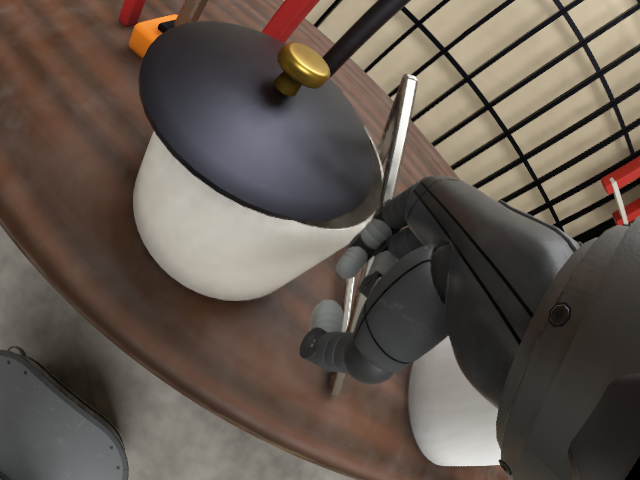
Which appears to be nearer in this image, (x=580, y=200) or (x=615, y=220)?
(x=615, y=220)

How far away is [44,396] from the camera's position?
16.58 inches

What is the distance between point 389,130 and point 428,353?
0.28m

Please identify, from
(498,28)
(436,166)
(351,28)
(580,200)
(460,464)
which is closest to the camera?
(460,464)

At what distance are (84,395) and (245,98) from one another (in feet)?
3.13

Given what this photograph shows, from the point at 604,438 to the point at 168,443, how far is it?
3.465 feet

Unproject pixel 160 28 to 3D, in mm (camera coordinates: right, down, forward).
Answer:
(-189, -251, 276)

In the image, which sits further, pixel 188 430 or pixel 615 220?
pixel 615 220

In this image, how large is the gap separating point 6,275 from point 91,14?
830 mm

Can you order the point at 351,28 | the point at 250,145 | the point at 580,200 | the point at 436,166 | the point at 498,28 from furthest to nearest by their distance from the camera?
the point at 580,200 → the point at 498,28 → the point at 436,166 → the point at 351,28 → the point at 250,145

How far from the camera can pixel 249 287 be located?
23.3cm

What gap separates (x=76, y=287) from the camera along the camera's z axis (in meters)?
0.18

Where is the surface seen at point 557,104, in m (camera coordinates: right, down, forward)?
(1.291, -0.737, 1.235)

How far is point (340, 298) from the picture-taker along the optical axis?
34.6cm

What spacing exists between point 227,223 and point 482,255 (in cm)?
13.6

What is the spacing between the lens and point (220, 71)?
16.4cm

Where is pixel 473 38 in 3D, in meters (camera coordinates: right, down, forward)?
(0.833, -1.094, 1.301)

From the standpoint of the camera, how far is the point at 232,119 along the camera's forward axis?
6.13 inches

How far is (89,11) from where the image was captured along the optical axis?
0.27m

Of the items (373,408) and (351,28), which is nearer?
(373,408)

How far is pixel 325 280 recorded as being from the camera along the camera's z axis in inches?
13.51

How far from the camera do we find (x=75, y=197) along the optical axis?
203 millimetres

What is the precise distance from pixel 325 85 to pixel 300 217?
0.14m
